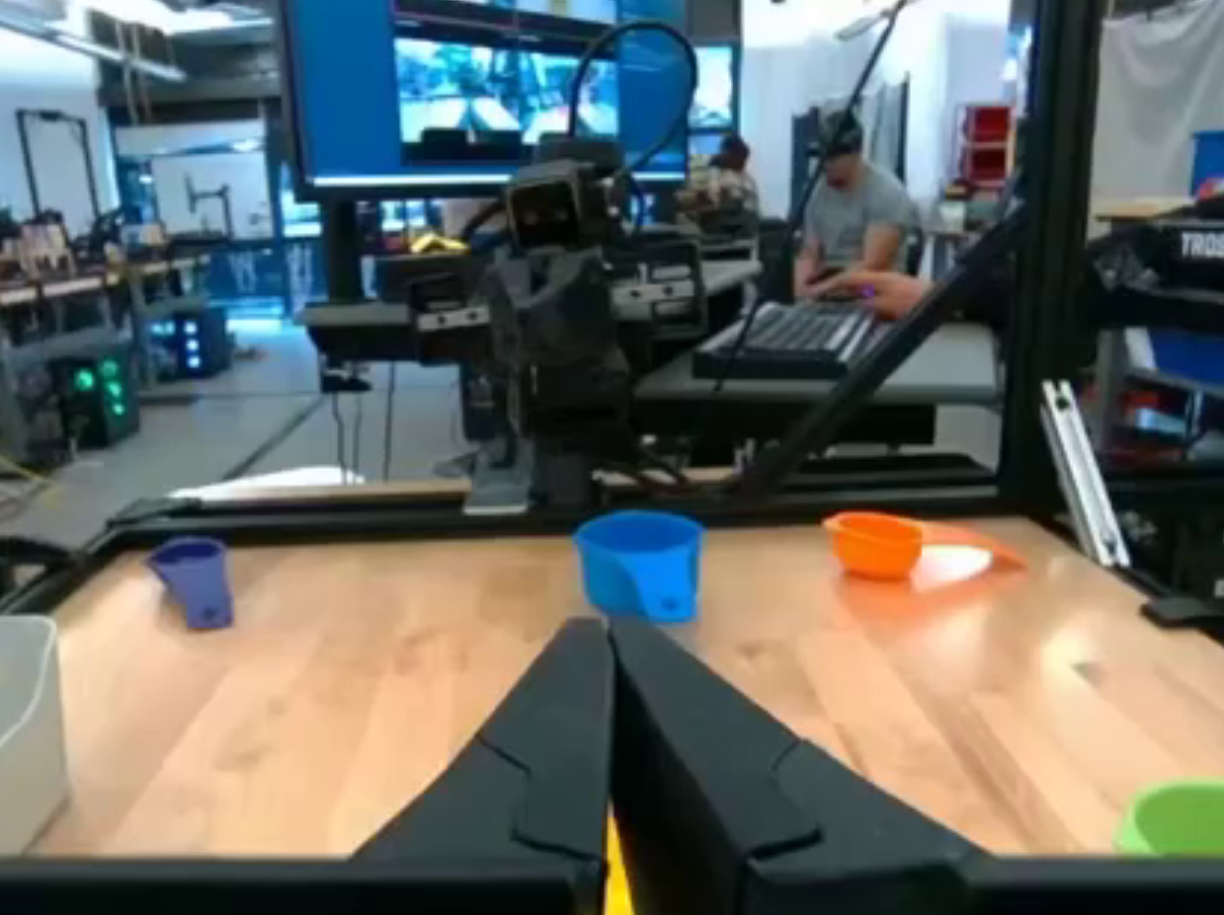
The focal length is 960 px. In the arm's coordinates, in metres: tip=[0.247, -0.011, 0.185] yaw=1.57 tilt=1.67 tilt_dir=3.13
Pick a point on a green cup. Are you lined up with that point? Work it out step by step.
Green cup: pixel (1192, 818)
Going straight down, the gripper lands: below the picture
Offset right in the picture ≈ 0.220 m
Offset up in the picture ≈ 0.203 m
Picture right, in the arm's axes = (cos(yaw), sin(yaw)) = (cos(1.57), sin(1.57)) = (0.001, 1.000)
Picture up, in the arm's axes = (-sin(yaw), cos(yaw)) = (-1.000, 0.001)
Move = offset right × picture right + offset up × picture up = 0.220 × (0.001, 1.000) + 0.203 × (-1.000, 0.001) = (-0.203, 0.220) m
Target = tip + move = (0.247, -0.011) + (-0.203, 0.220) = (0.044, 0.209) m
Length of the move = √((-0.203)² + 0.220²) = 0.299 m
Lined up (within 0.02 m)? 0.299 ≥ 0.02, so no
